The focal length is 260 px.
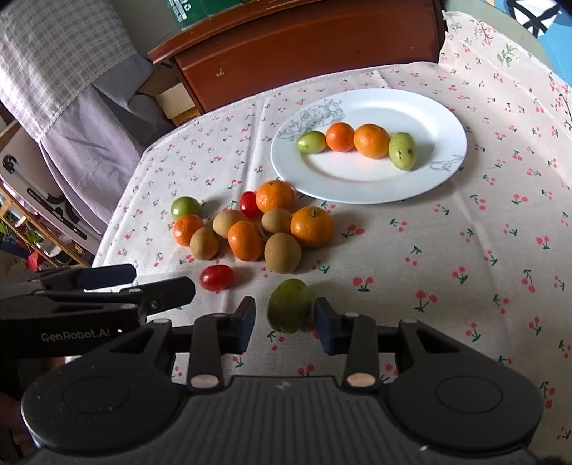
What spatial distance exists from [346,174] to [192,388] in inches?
8.67

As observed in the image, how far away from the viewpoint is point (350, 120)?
284 mm

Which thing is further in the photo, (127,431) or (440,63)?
(440,63)

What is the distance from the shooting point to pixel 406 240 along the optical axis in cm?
17.9

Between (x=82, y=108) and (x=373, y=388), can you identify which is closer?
(x=373, y=388)

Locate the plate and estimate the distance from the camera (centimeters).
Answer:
(429,179), 18.8 centimeters

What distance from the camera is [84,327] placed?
85mm

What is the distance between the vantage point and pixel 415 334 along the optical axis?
0.243 ft

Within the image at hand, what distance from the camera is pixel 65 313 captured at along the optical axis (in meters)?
0.082

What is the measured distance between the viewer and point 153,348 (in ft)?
0.218

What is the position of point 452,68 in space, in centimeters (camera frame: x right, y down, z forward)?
(26.9, -27.0, 28.8)

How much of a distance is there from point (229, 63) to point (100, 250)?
0.354 metres

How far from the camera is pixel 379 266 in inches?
6.93

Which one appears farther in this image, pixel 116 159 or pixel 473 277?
pixel 116 159

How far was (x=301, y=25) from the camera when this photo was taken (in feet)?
0.998

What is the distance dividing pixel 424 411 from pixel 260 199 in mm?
206

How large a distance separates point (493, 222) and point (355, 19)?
0.348 m

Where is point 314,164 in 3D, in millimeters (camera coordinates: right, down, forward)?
(32, -75, 255)
